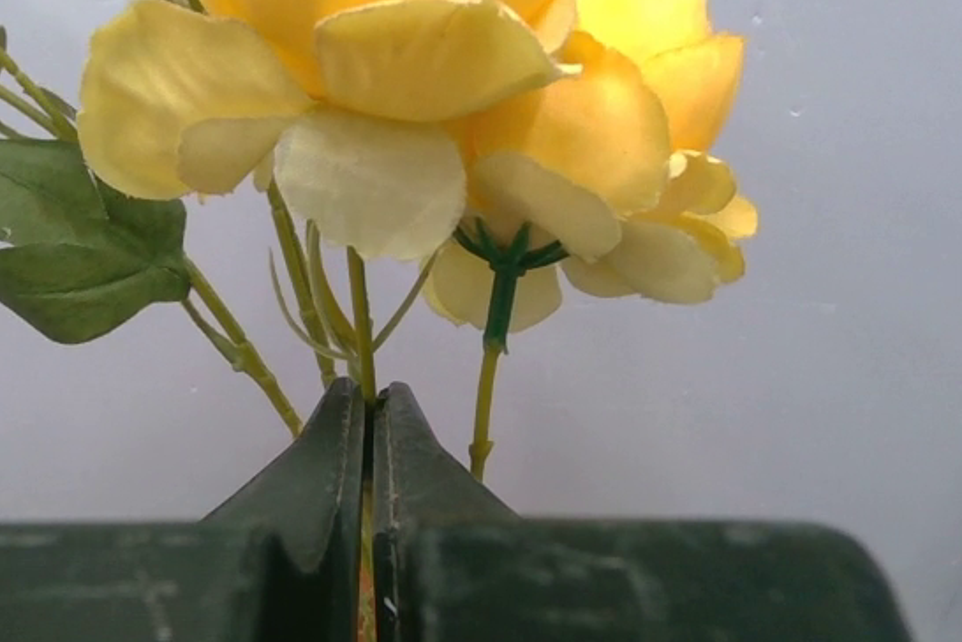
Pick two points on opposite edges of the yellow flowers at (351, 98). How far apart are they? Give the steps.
Actual span ~ 8.2 cm
Endpoints: (81, 98), (732, 98)
Span in pixels = 732 - 81 = 651 px
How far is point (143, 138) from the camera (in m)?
0.086
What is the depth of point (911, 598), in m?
0.623
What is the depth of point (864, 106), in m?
0.477
